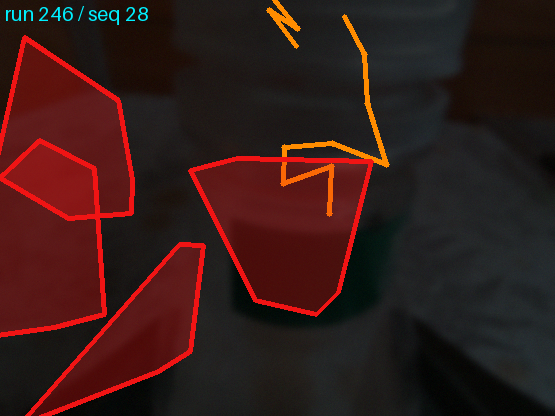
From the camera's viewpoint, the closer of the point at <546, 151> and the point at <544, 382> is the point at <544, 382>.
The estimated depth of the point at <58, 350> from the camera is 18 cm.
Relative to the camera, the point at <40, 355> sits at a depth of 17 cm.
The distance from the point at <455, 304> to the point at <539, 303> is 6 cm.
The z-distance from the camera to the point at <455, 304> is 22 cm.
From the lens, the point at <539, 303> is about 22 cm away.
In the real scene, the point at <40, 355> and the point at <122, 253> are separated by 8 cm, point to point.
